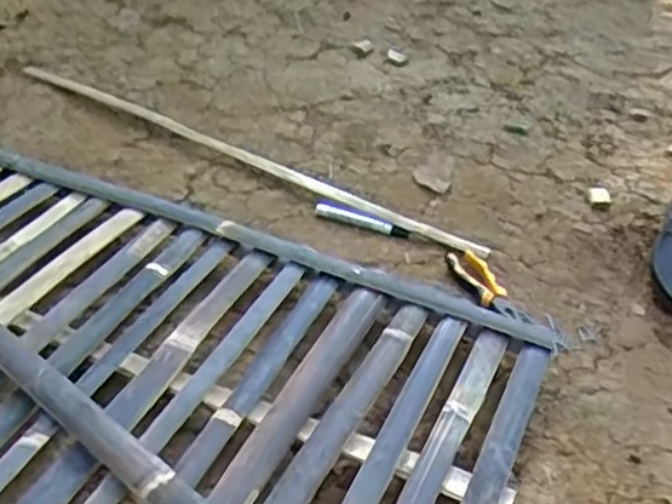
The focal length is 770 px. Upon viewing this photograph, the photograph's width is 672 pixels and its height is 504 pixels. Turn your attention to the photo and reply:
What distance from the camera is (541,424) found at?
2.840 ft

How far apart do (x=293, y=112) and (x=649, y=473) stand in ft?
2.951

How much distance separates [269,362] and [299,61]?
941 millimetres

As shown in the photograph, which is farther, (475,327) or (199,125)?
(199,125)

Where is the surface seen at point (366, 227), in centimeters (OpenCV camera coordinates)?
(4.5, -3.7, 115.2)

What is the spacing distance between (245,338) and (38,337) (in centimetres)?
22.6

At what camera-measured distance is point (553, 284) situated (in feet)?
3.516

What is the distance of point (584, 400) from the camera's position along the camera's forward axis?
35.48 inches

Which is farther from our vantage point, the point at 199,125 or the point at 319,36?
the point at 319,36

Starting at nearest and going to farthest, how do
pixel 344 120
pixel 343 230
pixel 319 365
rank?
pixel 319 365 → pixel 343 230 → pixel 344 120

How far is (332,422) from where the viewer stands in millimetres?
780

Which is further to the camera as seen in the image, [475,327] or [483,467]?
[475,327]

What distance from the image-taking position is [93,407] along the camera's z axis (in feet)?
2.474

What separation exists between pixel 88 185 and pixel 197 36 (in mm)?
715

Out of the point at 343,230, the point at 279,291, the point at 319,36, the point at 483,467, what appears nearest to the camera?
the point at 483,467

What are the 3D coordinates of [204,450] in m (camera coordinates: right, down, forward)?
(-0.130, 0.195, 0.767)

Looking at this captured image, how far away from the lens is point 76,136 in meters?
1.282

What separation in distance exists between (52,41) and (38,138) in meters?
0.358

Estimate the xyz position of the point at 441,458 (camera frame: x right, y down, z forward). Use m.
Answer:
(0.105, 0.206, 0.764)

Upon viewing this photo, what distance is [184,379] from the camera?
85.5 cm

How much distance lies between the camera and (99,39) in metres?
1.587

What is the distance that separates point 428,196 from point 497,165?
0.552 feet

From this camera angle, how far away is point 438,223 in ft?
3.854
